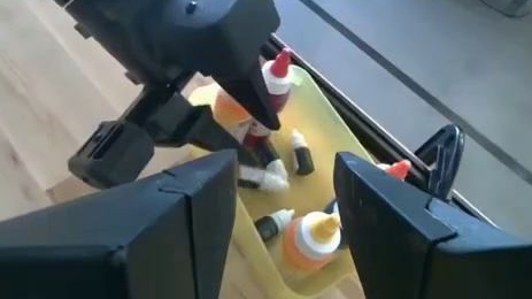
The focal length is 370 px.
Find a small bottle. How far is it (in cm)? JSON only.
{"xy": [310, 240], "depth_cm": 23.5}
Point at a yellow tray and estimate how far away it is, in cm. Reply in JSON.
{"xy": [310, 116], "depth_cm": 37.7}
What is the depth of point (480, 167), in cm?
163.1
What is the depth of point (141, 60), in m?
0.206
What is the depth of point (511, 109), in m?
1.940
